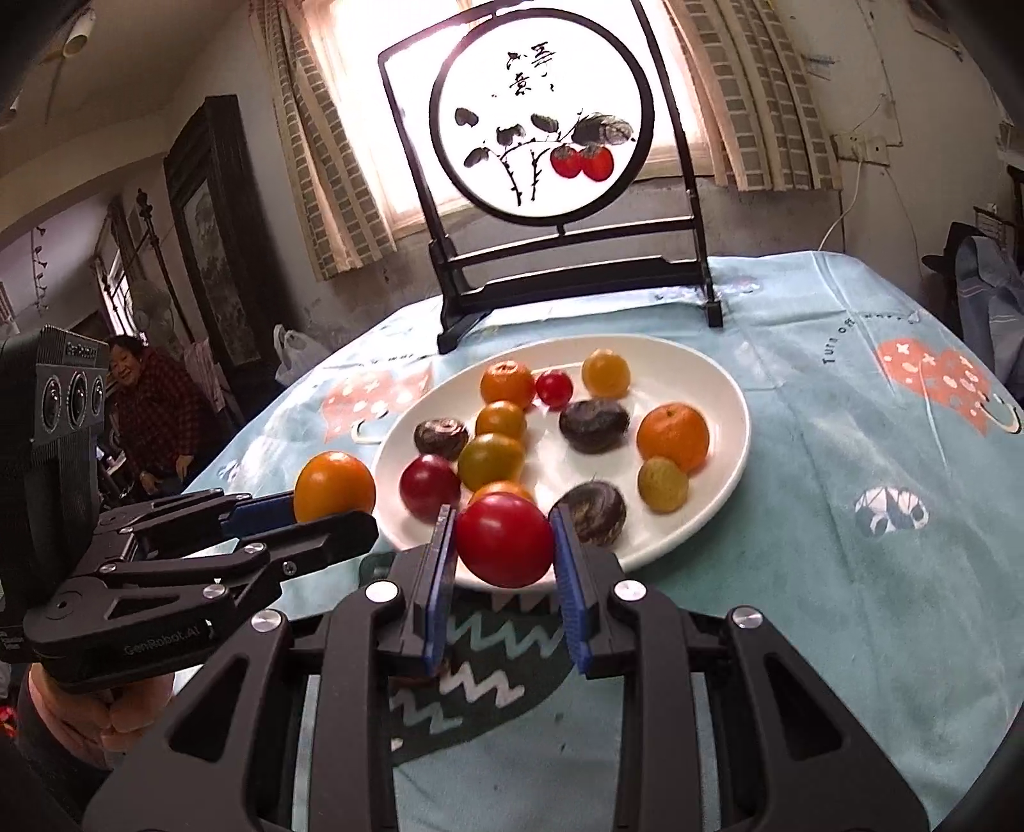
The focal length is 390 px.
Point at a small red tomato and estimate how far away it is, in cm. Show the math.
Position in the image: (428, 486)
Edge pixels: (404, 505), (453, 471)
Size in pixels = √((453 − 404)² + (505 − 471)²) = 60 px
Physical size ≈ 3.7 cm
Depth = focal length × physical size / size in pixels = 390 × 3.7 / 60 = 24.1 cm
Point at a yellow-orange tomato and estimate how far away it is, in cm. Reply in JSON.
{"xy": [336, 484], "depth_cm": 14.2}
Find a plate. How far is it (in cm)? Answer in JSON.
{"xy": [666, 371], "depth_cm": 29.6}
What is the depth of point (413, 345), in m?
0.577
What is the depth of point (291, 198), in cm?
123.0
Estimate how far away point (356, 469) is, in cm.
14.9
